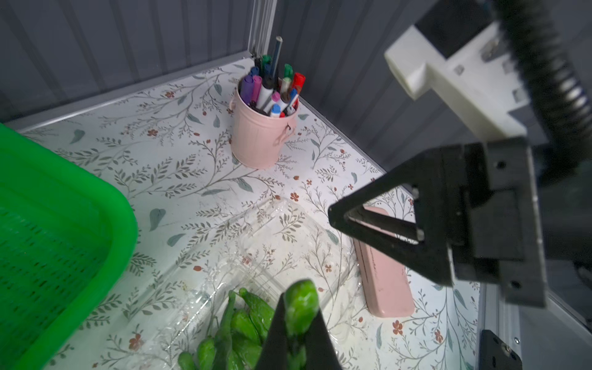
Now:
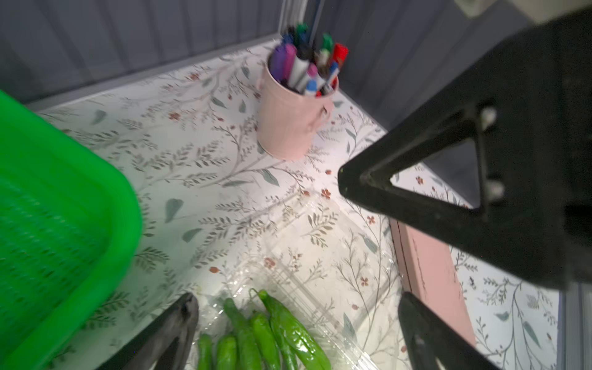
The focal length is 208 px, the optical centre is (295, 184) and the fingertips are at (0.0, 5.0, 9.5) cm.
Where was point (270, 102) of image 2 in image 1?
[241, 121]
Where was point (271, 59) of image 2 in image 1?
[240, 86]
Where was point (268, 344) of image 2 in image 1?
[250, 332]
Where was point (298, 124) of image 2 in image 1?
[267, 139]
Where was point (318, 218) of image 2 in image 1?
[288, 218]
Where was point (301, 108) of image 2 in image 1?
[268, 127]
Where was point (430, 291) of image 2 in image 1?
[379, 271]
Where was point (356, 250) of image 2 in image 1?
[321, 243]
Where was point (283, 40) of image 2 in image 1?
[251, 70]
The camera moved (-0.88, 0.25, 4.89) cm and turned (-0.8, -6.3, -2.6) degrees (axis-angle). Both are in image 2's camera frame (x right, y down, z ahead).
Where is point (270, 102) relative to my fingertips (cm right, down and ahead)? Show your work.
Match in image 1: (241, 121)
Lens distortion: small
Without the rotation = (241, 121) rotated by (0.8, 6.3, 2.6) degrees = (268, 117)
Disparity in y = 117 - 102 = 15 px
Pixels from centre = 117 - 184 = -67 px
Depth = (focal length · move down - pixels from centre · move ahead) / disparity = (208 · 0.25 - (-67) · 4.89) / 15 = (52 - (-327.63)) / 15 = 379.63 / 15 = 25.3 cm
Right of the camera ≈ -3.1 cm
Down from the camera ≈ -9.3 cm
Offset = (right, down, depth) - fingertips = (-3.1, -9.3, 25.3) - (0.0, 5.0, 9.5) = (-3.1, -14.3, 15.8) cm
Would closing now pinch that exact spot? no
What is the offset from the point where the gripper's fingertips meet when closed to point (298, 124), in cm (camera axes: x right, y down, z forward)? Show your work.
Match in image 1: (267, 139)
Lens distortion: small, but non-square pixels can throw off triangulation
Estimated depth ≈ 26.9 cm
Right of the camera ≈ 0.4 cm
Down from the camera ≈ -7.3 cm
Offset = (right, down, depth) - fingertips = (0.4, -7.3, 26.9) - (0.0, 5.0, 9.5) = (0.4, -12.3, 17.4) cm
Would closing now pinch that exact spot? no
